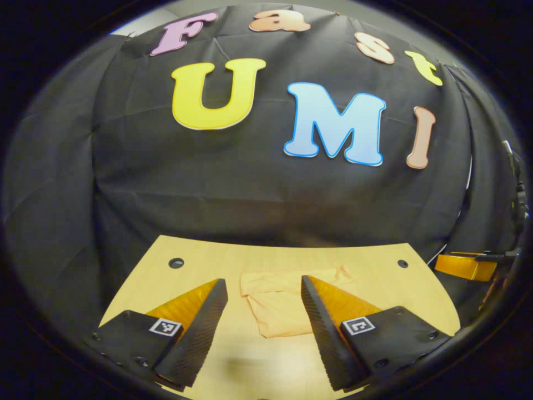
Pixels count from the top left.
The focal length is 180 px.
[request] Need to know the nearer one: the table located at x=382, y=277 or pixel x=132, y=178.
[reply] table located at x=382, y=277
[request] Which sits closer to the camera, pixel x=375, y=230 or the peach shirt located at x=280, y=311, in this frame?
[reply] peach shirt located at x=280, y=311
[request] Looking at this photo, what's the depth of pixel x=382, y=296? Report lengths in millimetres. Number only.
[reply] 422
[request] What distance is pixel x=278, y=290 from the camera at? Report lengths in millimetres. Number only.
[reply] 561
[request] What depth would a depth sensor at the camera report for pixel x=241, y=297? Report lengths in millimetres. Number only.
[reply] 520
[request] Along the viewing direction, how far away is pixel x=177, y=80? Report lengths in millimetres. Number only.
[reply] 474
[request] How far is pixel x=131, y=108 from me, looking through this camera? Report lengths in millimetres. Number only.
[reply] 509
[request] If you stretched a string from the table located at x=382, y=277 straight to the peach shirt located at x=280, y=311, how long would it be? Report lengths in millimetres. Number only.
[reply] 409
